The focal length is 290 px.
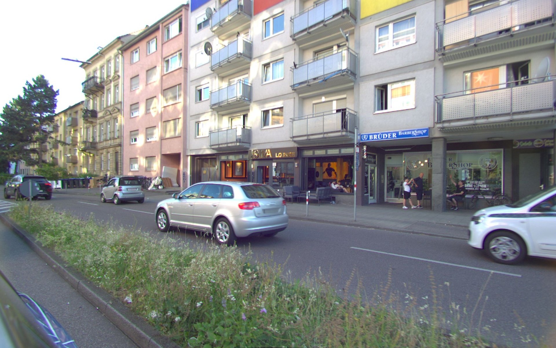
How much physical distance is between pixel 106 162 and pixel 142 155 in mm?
9405

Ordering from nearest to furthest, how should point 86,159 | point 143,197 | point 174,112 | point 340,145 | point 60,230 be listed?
point 60,230
point 340,145
point 143,197
point 174,112
point 86,159

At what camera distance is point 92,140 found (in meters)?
39.6

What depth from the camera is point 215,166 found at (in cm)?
2597

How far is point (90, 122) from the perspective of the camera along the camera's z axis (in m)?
39.5

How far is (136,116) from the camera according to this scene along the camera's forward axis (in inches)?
1229

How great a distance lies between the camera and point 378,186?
1622 cm

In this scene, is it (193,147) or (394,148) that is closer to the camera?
(394,148)

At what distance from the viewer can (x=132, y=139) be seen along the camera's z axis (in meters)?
32.0

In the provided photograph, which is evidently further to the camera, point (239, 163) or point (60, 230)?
point (239, 163)

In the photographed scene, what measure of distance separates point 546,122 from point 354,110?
7142 millimetres

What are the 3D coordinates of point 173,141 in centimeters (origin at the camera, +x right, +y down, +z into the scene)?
(-885, -267, 2538)

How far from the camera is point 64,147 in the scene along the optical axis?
4879cm

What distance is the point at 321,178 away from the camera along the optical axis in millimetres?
18604

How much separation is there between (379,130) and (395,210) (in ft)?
11.9

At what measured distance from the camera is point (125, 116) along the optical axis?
32.7 meters

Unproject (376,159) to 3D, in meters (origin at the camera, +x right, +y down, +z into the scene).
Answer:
(5.80, -0.72, 16.25)

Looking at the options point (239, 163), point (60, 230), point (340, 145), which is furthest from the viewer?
point (239, 163)

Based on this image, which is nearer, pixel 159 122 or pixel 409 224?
pixel 409 224

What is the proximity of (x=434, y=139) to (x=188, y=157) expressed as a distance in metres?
18.4

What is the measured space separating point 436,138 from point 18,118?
49566 mm

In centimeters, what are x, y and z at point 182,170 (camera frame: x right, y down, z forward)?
(-763, -20, 2421)

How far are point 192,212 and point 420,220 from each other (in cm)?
767
